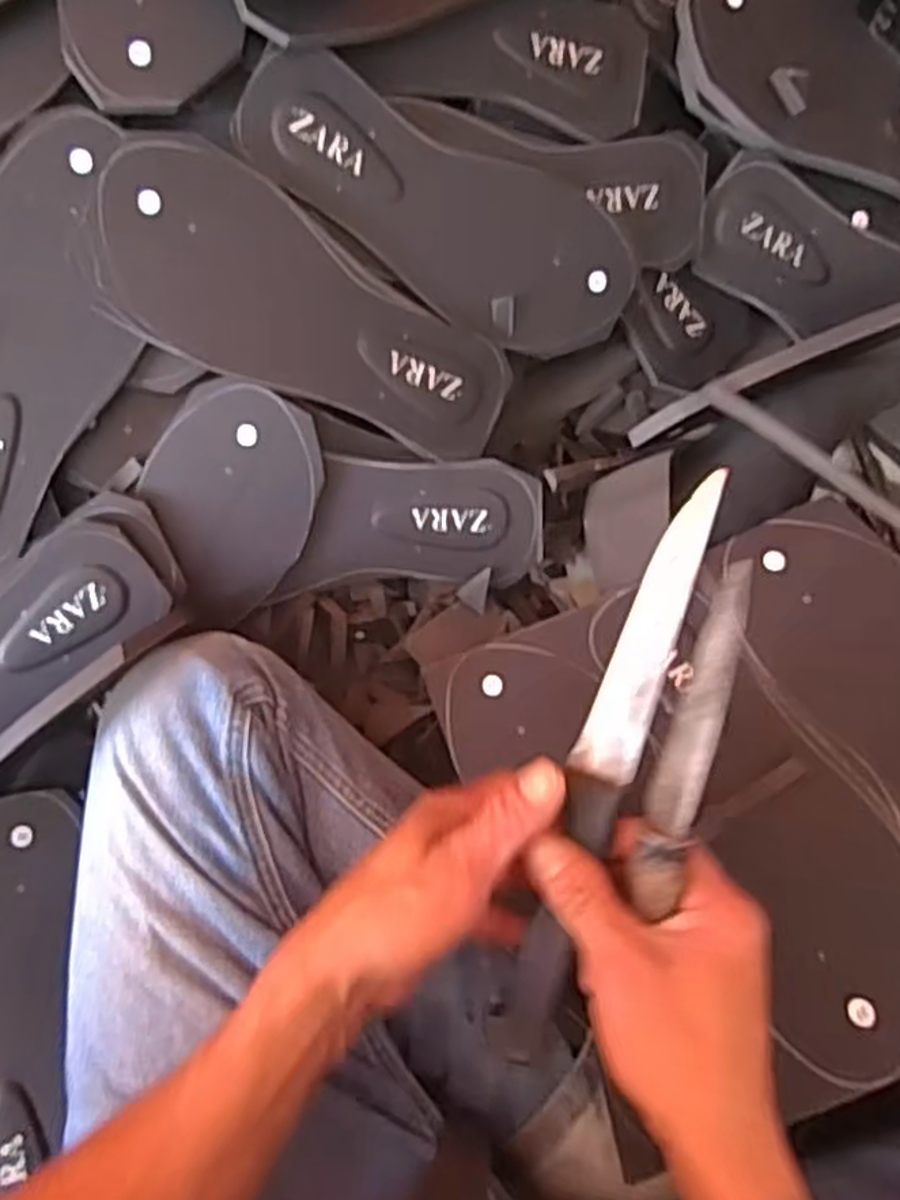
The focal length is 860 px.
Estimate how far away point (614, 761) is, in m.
0.357
